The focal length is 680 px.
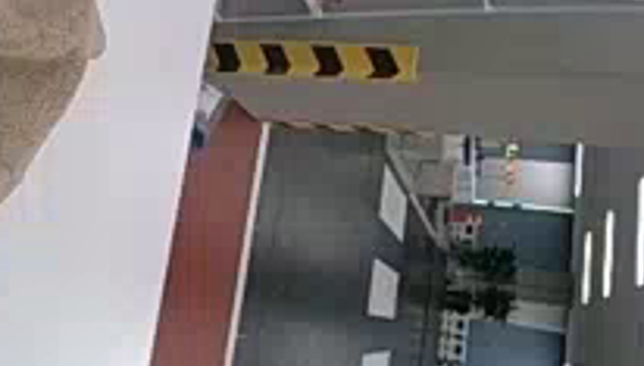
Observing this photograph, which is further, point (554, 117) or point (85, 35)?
point (554, 117)

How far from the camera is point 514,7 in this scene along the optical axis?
2089 millimetres

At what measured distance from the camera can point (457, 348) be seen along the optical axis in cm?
1382.0

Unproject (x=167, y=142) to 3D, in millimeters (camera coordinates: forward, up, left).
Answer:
(604, 37, 142)

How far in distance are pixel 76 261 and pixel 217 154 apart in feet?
7.464

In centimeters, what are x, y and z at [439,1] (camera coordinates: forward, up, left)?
(228.0, 60.1, -37.8)

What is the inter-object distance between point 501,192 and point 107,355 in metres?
13.777

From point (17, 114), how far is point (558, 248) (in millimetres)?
14201

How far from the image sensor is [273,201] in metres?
3.557

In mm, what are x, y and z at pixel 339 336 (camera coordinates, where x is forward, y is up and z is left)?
(5542, -1212, -112)

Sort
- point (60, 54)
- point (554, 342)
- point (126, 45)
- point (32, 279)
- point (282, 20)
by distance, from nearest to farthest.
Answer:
1. point (60, 54)
2. point (32, 279)
3. point (126, 45)
4. point (282, 20)
5. point (554, 342)

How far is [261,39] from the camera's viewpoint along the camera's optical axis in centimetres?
239.9

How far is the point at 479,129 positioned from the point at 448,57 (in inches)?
26.38

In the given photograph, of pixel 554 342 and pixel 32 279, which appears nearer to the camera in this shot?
pixel 32 279

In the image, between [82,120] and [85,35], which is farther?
[82,120]

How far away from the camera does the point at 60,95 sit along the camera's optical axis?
1.029 ft

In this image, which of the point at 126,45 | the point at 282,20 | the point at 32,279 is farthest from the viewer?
the point at 282,20

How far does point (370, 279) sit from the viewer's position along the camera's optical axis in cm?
676.6

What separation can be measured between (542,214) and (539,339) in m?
2.356

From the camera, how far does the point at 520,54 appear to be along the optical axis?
86.47 inches

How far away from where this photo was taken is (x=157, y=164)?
1.941 ft

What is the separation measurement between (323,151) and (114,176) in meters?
3.948

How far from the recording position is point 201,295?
273.9 cm
